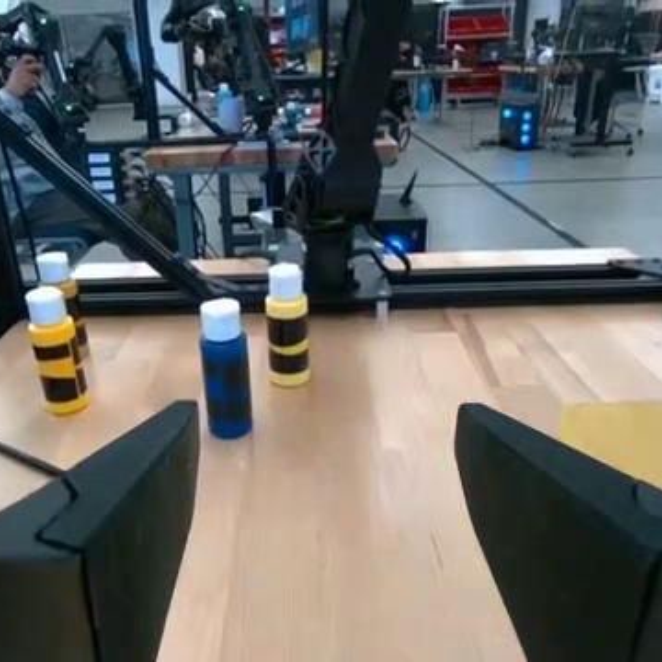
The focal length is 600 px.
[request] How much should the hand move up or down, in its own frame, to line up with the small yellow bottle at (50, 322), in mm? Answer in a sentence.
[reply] Move 101 millimeters down.
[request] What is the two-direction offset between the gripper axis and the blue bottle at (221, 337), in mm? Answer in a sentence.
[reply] Go 50 millimeters left and 95 millimeters down.
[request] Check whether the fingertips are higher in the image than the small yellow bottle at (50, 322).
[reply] No.
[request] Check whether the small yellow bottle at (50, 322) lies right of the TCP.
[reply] No
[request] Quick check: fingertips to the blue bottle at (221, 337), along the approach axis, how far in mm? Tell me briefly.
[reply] 284 millimeters.
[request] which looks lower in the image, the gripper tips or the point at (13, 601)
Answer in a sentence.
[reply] The point at (13, 601) is lower in the image.
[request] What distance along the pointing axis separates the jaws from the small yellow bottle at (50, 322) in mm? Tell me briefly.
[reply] About 328 millimeters.
